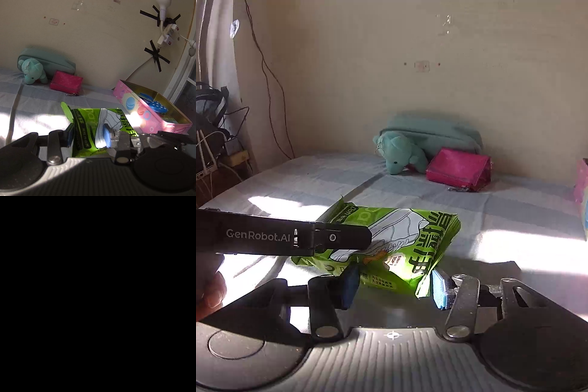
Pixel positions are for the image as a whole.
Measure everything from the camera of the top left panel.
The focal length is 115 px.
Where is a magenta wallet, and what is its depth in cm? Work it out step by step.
Position in the image: (67, 82)
Endpoints: (52, 79), (80, 87)
Apparent size = sqrt((80 - 52)**2 + (87 - 79)**2) = 29 px
True size ~ 9.2 cm
Distance from the camera = focal length * true size / apparent size = 115 * 9.2 / 29 = 36.5 cm
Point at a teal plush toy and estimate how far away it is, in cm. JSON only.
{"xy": [33, 71], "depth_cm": 27.9}
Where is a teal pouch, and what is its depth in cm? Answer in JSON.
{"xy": [48, 60], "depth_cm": 33.5}
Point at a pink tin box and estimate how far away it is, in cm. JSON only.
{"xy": [150, 112], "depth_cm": 27.9}
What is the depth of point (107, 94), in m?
0.45
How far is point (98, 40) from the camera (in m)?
0.38
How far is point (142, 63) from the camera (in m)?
0.48
